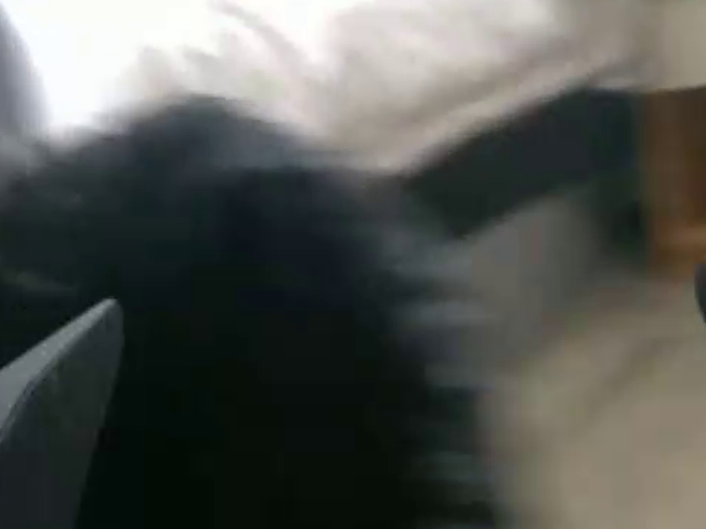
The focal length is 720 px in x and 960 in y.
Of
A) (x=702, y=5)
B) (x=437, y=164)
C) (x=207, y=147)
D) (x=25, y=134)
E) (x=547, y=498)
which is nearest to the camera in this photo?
(x=207, y=147)

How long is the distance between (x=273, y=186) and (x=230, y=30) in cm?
54.8

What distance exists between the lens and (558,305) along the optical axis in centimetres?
130.6

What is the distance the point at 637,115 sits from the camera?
1.421m

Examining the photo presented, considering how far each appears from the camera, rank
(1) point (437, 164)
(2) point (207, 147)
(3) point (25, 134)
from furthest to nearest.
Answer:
(1) point (437, 164) > (3) point (25, 134) > (2) point (207, 147)

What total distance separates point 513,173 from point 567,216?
0.209 metres

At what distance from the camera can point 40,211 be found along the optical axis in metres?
0.294

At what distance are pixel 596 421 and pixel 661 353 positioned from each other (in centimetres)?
20.7

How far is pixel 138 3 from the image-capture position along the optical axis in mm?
718

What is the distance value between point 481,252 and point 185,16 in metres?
0.555

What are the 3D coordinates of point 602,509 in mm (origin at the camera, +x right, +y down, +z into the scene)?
(281, 206, 820)

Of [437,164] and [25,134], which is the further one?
[437,164]

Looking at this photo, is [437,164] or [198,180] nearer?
[198,180]

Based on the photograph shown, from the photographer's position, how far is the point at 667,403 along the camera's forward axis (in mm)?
988

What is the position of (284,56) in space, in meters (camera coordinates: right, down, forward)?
(-0.078, -0.179, 0.818)

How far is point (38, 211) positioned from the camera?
0.963 ft

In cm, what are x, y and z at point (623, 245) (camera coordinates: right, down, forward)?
(59.2, -3.2, 157.9)

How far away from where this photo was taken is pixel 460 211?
43.26 inches

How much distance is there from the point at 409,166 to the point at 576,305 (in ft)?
1.784

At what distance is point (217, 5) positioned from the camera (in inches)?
30.63

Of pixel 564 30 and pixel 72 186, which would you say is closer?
pixel 72 186

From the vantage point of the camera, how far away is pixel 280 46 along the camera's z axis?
81.6 cm
